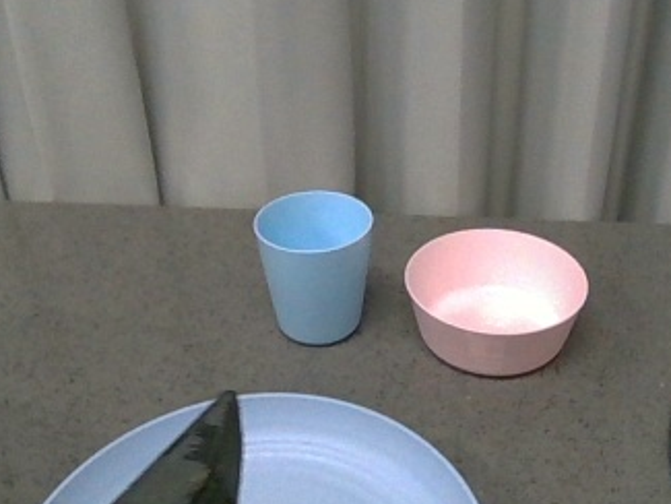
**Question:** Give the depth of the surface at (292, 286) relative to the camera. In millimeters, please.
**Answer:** 529

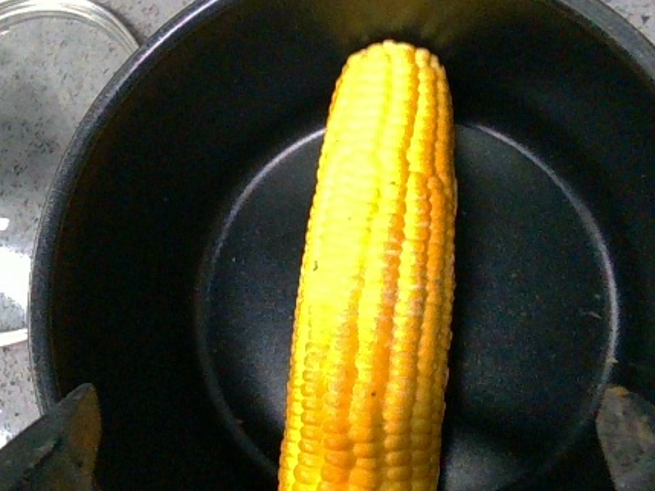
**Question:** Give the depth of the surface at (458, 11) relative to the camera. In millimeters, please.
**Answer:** 170

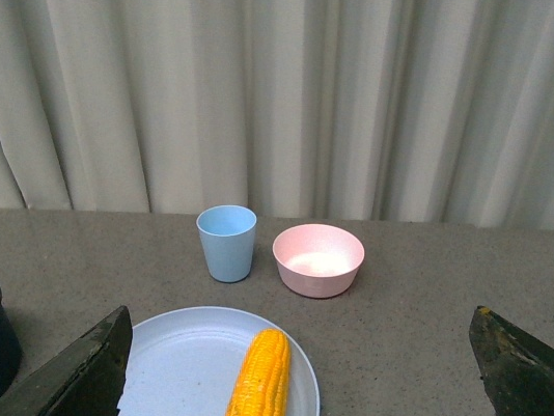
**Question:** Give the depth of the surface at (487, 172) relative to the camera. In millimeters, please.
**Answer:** 674

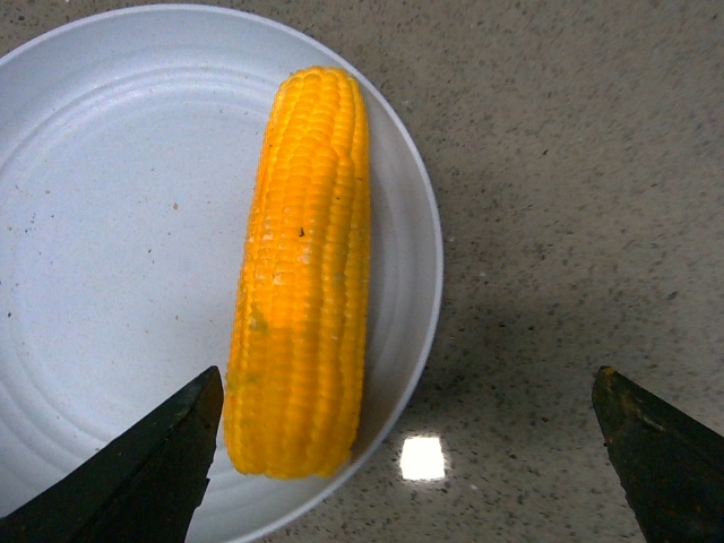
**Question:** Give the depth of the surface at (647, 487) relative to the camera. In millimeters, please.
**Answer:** 84

